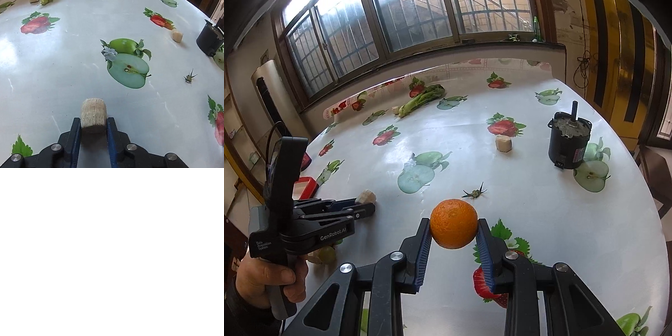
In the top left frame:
will need to grip the tan cork-like block at 93,115, how wide is it Answer: About 0.023 m.
Where along the depth axis is the tan cork-like block at 93,115, counting from the camera? Answer: 0.110 m, roughly.
Report the longest visible dimension of the tan cork-like block at 93,115. Answer: Maybe 0.032 m.
